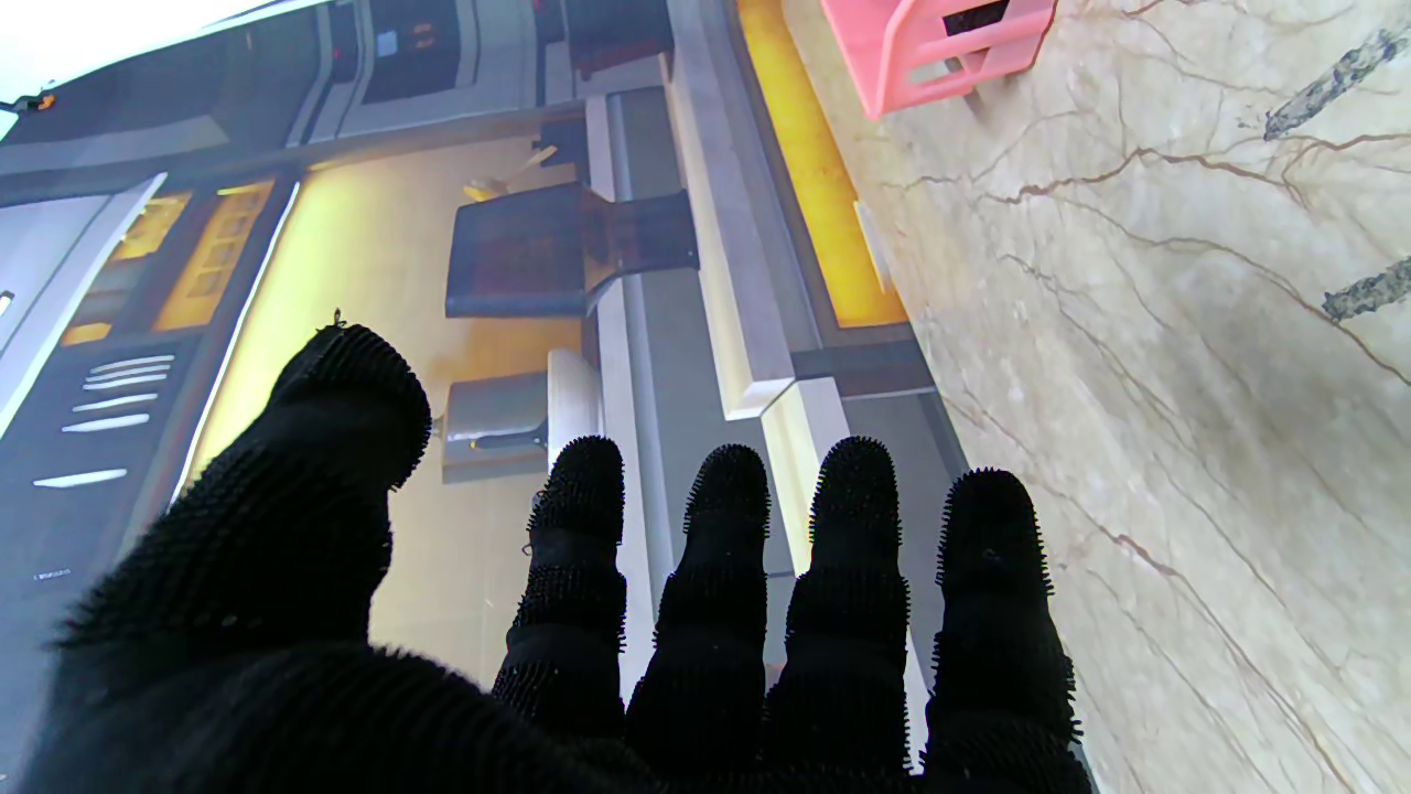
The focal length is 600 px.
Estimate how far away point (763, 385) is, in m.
0.521
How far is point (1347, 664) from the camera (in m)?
0.186
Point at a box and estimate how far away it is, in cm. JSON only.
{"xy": [937, 44], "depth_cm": 26.3}
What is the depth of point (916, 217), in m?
0.480
